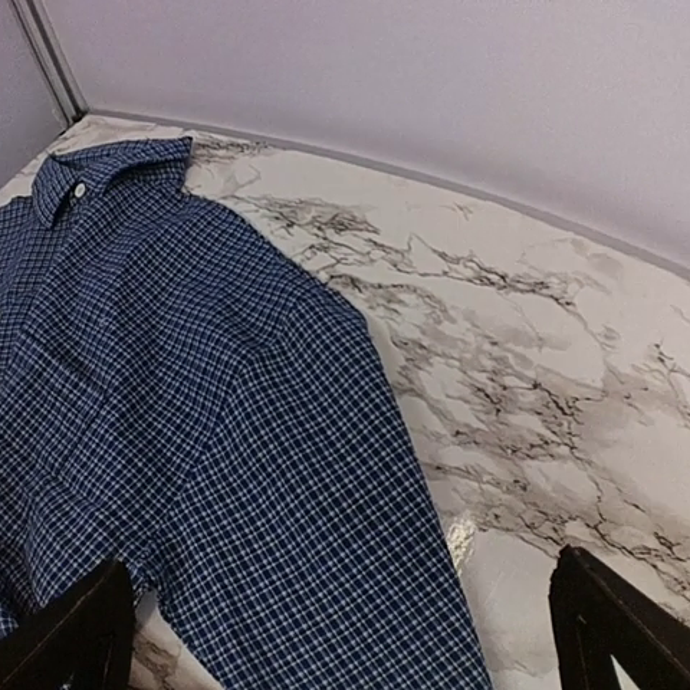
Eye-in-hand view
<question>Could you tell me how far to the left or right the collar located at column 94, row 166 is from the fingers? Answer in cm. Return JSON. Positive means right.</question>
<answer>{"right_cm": -20.5}</answer>
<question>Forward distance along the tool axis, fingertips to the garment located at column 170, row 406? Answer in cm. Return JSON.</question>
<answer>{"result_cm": 16.7}</answer>
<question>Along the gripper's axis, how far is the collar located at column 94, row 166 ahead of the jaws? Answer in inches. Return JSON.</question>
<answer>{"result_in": 13.2}</answer>
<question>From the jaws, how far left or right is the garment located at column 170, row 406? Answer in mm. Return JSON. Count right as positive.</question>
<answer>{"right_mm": -95}</answer>
